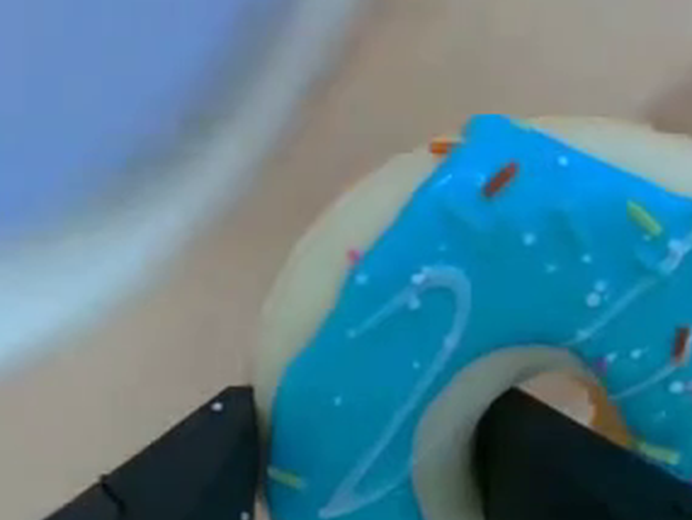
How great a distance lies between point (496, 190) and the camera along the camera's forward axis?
3.42 inches

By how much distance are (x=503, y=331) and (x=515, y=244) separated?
1.0 centimetres

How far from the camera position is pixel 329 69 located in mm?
164

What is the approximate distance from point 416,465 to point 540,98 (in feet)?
0.32

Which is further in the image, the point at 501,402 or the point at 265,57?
the point at 265,57

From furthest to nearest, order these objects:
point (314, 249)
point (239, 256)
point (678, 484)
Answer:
point (239, 256), point (314, 249), point (678, 484)

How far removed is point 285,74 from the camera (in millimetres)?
164

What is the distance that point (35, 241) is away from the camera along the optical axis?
16.4 centimetres

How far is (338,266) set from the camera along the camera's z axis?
92 millimetres

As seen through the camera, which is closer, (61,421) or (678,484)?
(678,484)

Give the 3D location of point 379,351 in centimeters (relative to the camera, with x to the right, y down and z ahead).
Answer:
(0.4, 1.0, 8.9)

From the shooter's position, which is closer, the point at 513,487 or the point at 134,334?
the point at 513,487

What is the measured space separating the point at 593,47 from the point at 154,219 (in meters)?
0.10

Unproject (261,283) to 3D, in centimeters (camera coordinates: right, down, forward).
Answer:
(-2.0, 0.5, 18.0)

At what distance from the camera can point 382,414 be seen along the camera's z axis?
0.09 metres

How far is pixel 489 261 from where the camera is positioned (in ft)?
0.29

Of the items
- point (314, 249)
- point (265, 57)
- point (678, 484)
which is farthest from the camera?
point (265, 57)

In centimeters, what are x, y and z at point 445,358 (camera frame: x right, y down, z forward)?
(1.1, 1.1, 9.0)

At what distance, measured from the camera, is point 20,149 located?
16.1 cm

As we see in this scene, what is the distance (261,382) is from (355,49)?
0.298ft

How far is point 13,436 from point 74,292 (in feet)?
0.16

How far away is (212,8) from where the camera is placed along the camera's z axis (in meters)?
0.15

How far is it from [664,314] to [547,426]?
18 mm
